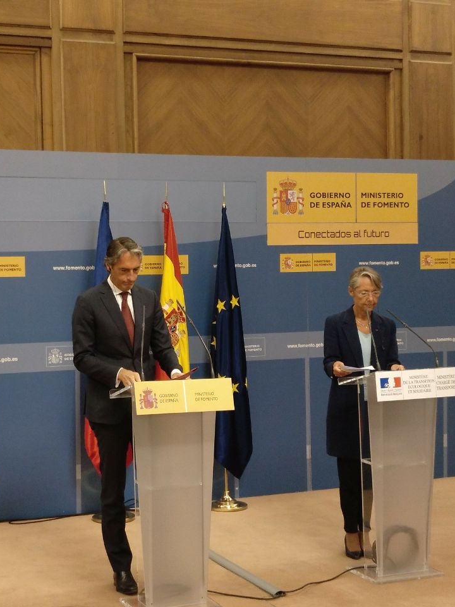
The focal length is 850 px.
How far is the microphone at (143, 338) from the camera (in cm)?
435.2
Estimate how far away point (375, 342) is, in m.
4.512
